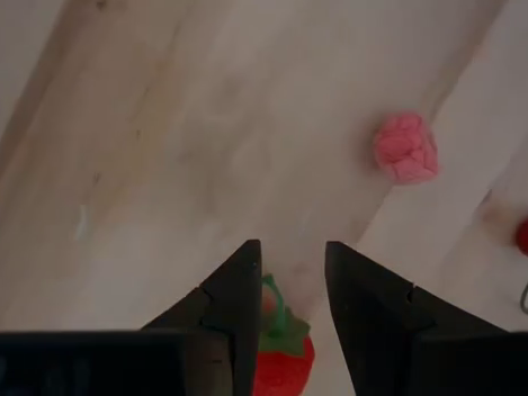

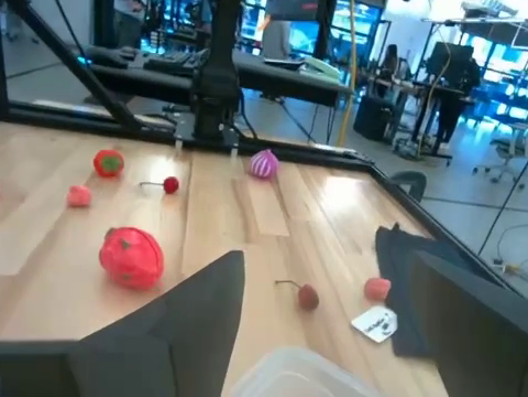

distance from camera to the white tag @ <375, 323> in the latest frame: 354 mm
